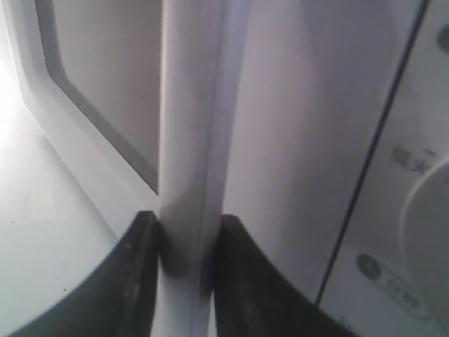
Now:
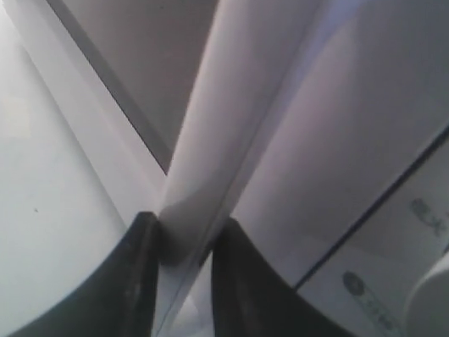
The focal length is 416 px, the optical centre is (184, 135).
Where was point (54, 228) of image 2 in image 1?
hidden
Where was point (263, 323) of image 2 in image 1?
on the gripper
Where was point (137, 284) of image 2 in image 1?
on the gripper
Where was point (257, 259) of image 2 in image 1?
on the gripper
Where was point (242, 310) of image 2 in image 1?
on the gripper
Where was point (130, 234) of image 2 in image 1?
on the gripper
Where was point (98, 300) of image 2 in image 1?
on the gripper
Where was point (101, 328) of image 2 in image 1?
on the gripper
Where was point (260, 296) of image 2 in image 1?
on the gripper
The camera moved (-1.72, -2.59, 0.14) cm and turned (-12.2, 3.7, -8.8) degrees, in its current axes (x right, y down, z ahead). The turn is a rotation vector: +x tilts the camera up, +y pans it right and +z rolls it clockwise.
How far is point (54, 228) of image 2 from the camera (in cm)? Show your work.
In image 1: hidden, so can't triangulate
Depth by eye ~ 26.9 cm
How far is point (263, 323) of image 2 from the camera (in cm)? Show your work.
In image 1: it moves with the camera, so can't triangulate
Depth by eye ~ 6.9 cm
